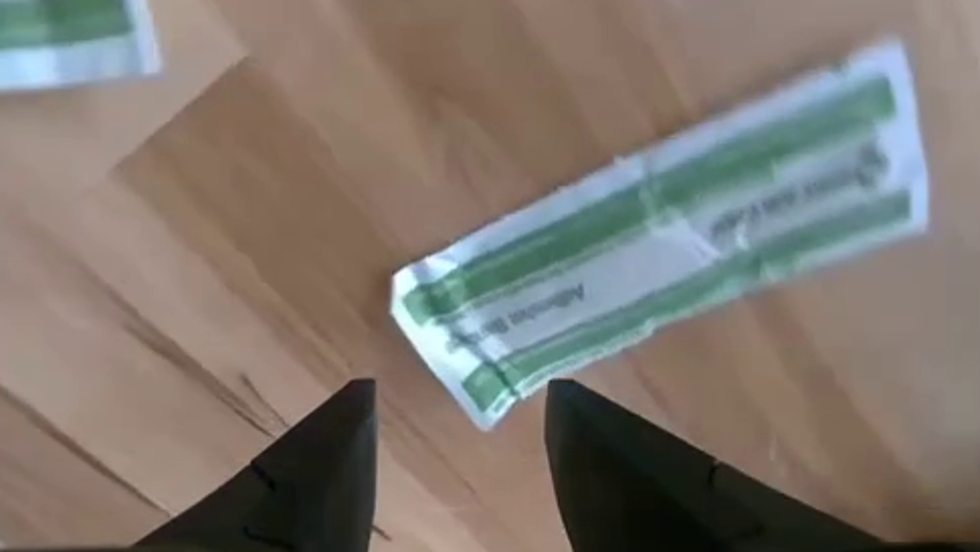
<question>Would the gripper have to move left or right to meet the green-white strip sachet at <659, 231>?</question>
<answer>Right.</answer>
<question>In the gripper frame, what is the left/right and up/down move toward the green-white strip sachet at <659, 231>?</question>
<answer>3.3cm to the right, then 2.6cm up.</answer>
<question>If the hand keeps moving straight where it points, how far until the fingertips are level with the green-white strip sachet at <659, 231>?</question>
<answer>1.5cm.</answer>
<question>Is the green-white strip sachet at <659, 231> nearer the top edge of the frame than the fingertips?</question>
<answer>Yes.</answer>
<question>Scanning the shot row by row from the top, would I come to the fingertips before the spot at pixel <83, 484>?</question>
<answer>Yes.</answer>
